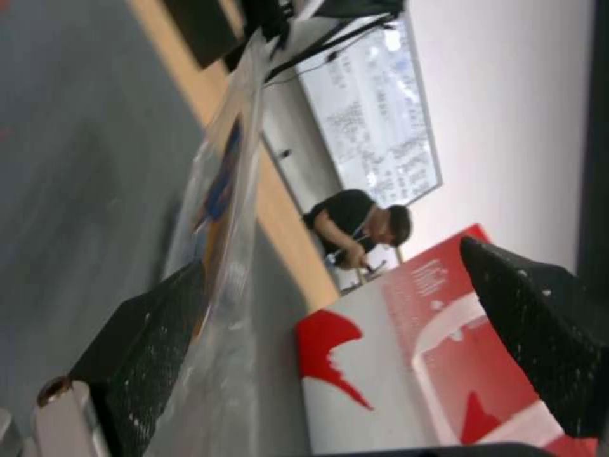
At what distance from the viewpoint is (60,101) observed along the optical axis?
0.668 ft

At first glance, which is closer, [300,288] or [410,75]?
[300,288]

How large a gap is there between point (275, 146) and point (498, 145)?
2.170 meters

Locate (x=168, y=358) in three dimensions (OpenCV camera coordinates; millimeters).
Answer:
(-40, 29, 91)

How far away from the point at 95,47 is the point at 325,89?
8.101ft

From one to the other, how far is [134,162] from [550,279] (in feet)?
0.897

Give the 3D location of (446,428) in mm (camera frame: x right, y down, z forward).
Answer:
(151, 155, 320)

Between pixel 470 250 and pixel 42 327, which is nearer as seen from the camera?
pixel 470 250

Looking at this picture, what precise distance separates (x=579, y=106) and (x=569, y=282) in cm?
385.2

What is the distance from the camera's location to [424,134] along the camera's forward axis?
111.57 inches

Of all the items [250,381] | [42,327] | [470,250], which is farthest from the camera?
[250,381]

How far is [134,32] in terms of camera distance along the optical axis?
33.0cm

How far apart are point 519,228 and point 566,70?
1267 mm

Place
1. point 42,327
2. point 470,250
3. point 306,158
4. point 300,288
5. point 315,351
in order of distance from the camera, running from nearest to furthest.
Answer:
1. point 470,250
2. point 42,327
3. point 315,351
4. point 300,288
5. point 306,158

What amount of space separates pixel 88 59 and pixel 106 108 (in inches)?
1.30

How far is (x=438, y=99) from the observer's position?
2709mm

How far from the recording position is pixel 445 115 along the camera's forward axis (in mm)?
2782

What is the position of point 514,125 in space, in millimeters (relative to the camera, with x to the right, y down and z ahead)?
(2005, -750, 2873)

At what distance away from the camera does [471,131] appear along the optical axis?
2861 mm

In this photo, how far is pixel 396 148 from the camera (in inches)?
113.29

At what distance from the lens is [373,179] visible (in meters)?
3.015

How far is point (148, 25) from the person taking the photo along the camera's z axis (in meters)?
0.365

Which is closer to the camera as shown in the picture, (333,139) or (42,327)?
(42,327)
